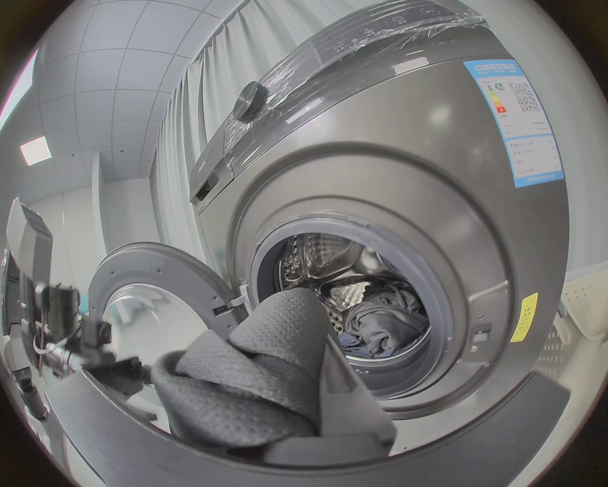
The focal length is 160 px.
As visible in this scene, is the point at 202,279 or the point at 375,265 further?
the point at 375,265

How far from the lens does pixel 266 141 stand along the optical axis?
0.18m

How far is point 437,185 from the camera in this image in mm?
106

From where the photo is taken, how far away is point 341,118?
127mm

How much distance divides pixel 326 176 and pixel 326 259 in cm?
40.1

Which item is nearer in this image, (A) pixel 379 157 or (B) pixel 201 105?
(A) pixel 379 157

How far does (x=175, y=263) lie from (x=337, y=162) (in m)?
0.33

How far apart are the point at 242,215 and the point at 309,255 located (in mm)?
358

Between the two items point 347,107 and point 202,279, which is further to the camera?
point 202,279

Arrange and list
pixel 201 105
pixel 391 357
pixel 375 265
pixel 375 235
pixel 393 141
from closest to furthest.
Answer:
pixel 393 141
pixel 375 235
pixel 391 357
pixel 375 265
pixel 201 105

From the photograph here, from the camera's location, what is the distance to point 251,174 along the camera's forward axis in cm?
21.3

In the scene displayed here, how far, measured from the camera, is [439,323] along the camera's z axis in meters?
0.12

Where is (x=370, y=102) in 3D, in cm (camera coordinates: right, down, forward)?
(5.7, -12.1, 10.9)

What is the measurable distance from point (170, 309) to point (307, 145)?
0.38 m

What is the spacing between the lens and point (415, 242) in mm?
131

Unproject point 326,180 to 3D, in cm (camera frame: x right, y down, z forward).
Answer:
(2.3, -6.5, 16.5)

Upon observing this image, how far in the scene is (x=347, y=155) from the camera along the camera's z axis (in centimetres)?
14.1

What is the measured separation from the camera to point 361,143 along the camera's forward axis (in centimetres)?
12.8

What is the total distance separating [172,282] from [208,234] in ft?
0.45

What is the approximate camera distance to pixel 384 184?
133 mm

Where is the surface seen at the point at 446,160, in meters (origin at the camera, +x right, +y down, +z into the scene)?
(0.109, -0.064, 0.093)

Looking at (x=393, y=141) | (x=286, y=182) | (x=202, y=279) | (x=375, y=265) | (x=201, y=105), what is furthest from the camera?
(x=201, y=105)

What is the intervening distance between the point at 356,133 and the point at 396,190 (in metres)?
0.06
